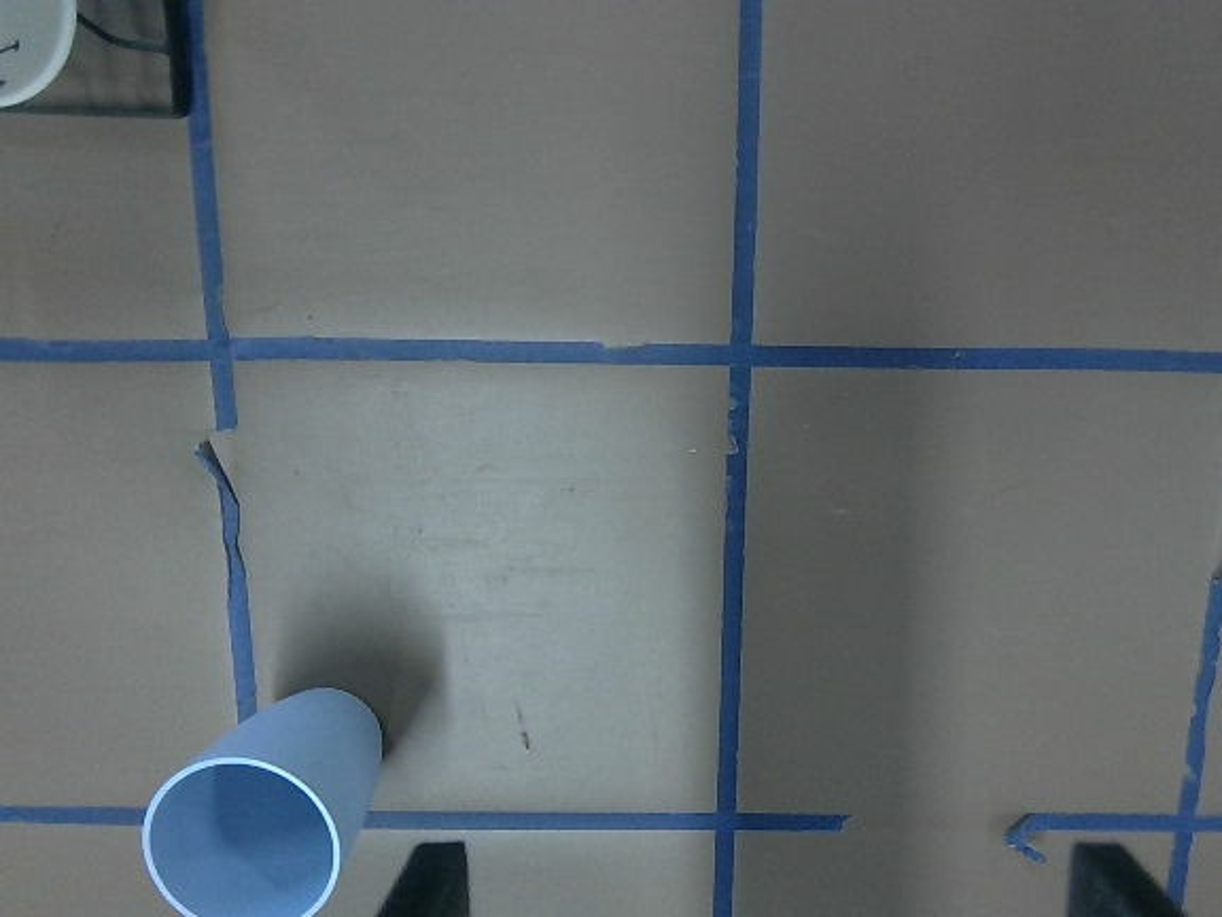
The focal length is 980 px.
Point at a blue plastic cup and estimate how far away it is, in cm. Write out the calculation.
Pixel: (247, 837)
Endpoints: (220, 742), (331, 886)
Apparent span = sqrt((331 - 220)**2 + (886 - 742)**2) = 182 px
True span ~ 7.8 cm
Distance = focal length * true span / apparent span = 980 * 7.8 / 182 = 42.0 cm
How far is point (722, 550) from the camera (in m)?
0.48
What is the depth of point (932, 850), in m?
0.52
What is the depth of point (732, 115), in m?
0.44
